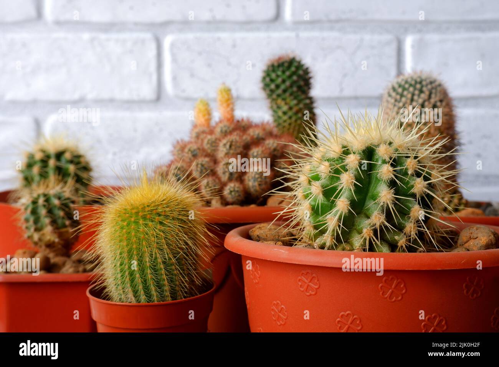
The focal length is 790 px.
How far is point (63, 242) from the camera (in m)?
0.540
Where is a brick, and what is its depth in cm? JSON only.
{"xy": [260, 48], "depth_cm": 68.2}
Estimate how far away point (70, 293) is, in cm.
44.9
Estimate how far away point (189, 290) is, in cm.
42.1
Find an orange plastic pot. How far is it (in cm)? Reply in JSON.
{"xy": [151, 314], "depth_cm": 40.2}
